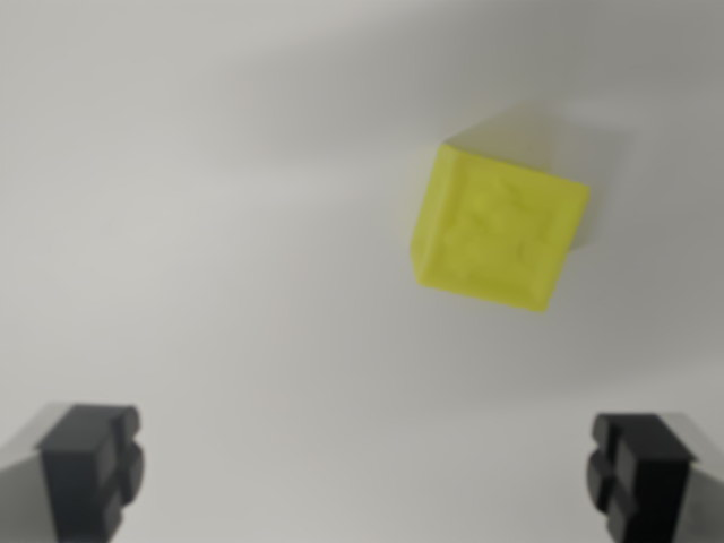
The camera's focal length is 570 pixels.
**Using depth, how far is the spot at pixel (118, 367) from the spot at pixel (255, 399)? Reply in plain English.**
Somewhere around 2.8 inches.

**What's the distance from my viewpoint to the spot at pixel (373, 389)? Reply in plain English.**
Maybe 11.9 inches.

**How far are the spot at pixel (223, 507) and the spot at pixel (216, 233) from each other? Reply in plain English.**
It's about 6.2 inches.

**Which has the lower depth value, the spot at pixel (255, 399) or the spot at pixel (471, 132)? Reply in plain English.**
The spot at pixel (471, 132), by the look of it.

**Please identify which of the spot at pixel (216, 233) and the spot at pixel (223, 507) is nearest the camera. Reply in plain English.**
The spot at pixel (216, 233) is closest.

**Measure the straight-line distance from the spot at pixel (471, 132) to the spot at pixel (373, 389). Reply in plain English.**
They're about 5.5 inches apart.

